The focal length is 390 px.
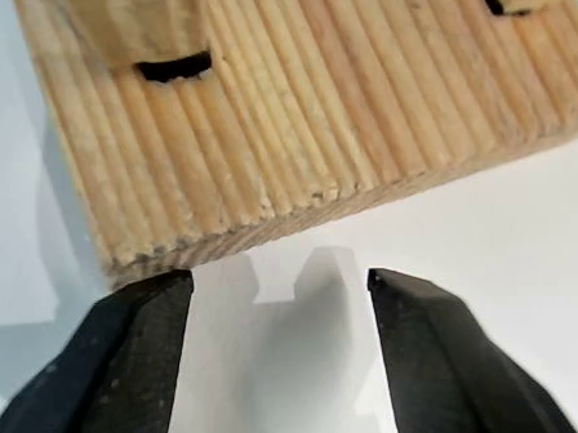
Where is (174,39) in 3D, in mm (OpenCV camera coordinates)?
(-23, -36, 84)

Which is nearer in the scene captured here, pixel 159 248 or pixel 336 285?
pixel 159 248

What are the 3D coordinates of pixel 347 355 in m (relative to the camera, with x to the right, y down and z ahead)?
(0.017, 0.041, 0.111)

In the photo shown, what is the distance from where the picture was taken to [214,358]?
10.4cm

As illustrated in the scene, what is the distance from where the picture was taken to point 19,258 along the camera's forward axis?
0.337ft

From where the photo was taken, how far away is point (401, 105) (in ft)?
0.334

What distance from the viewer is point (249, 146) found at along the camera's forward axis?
90 mm

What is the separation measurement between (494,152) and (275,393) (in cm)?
8.9

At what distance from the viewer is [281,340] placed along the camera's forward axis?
109 millimetres

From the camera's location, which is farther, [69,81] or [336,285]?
[336,285]

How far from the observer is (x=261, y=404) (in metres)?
0.103

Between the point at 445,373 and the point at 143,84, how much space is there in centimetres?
8.3

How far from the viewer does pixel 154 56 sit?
0.087 m

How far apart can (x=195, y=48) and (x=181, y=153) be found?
0.023 m

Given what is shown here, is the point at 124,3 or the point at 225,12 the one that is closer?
the point at 124,3

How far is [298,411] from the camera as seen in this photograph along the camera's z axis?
10.4cm

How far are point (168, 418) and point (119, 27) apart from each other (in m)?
0.078

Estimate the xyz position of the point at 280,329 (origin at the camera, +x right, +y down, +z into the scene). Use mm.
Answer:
(-2, 33, 110)

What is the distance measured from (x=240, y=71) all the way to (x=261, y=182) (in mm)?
27

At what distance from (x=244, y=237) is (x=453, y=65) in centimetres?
7.2

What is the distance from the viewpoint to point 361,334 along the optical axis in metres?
0.114
